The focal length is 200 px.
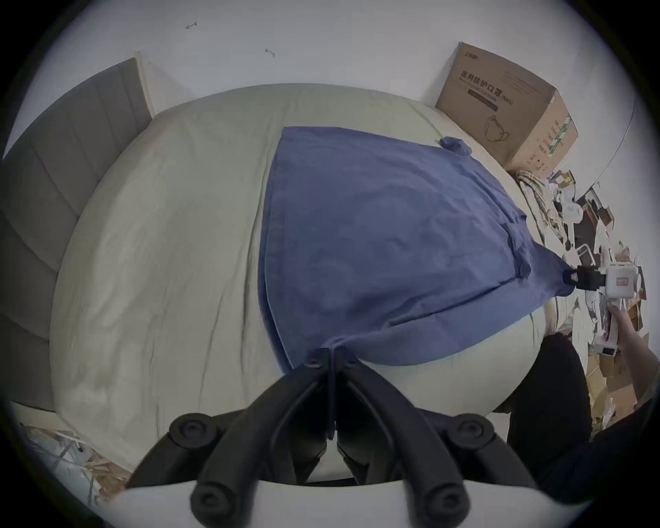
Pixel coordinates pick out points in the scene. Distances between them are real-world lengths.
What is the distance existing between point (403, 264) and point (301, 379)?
18.5 centimetres

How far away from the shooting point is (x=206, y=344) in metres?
0.164

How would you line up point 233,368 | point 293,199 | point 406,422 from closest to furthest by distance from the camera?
1. point 406,422
2. point 233,368
3. point 293,199

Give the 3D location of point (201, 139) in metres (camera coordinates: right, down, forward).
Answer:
(-0.301, -0.293, 0.330)

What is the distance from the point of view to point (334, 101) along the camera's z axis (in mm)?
504

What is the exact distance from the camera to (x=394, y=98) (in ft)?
2.179

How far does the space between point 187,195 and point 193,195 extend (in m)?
0.013

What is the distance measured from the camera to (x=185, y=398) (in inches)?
5.19

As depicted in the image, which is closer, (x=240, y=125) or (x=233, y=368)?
(x=233, y=368)

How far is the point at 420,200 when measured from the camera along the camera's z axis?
286mm

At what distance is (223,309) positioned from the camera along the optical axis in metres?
0.184

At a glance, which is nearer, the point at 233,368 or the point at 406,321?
the point at 233,368

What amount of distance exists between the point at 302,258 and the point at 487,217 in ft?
1.267

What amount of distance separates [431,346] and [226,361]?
21.6 cm

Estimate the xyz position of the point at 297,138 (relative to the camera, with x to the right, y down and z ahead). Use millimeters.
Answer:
(-69, -263, 347)

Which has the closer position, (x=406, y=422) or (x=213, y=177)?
(x=406, y=422)

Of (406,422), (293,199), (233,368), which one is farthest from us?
(293,199)

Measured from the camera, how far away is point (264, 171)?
28.6cm

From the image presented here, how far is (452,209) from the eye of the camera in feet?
0.949

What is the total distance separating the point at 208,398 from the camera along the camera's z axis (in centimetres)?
13.8

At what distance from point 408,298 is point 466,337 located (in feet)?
0.333

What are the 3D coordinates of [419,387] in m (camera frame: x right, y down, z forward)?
(0.096, 0.132, 0.169)

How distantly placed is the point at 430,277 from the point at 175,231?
0.347 metres
